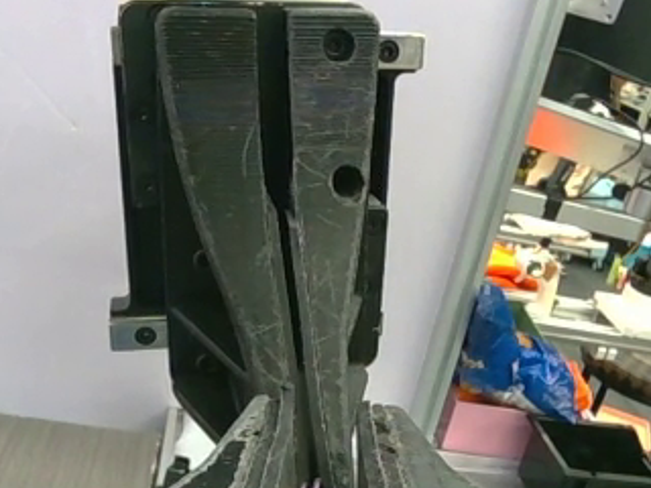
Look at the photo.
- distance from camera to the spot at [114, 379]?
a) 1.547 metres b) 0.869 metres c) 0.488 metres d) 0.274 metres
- b
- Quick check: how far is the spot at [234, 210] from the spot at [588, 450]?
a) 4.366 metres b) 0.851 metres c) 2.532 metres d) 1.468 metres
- b
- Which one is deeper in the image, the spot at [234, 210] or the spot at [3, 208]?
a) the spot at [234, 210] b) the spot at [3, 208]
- b
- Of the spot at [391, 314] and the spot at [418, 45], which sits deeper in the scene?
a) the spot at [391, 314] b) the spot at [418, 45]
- a
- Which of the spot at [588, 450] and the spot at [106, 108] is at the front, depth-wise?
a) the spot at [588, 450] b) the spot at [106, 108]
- b
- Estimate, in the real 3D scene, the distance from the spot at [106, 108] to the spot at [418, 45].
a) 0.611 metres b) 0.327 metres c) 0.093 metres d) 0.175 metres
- a
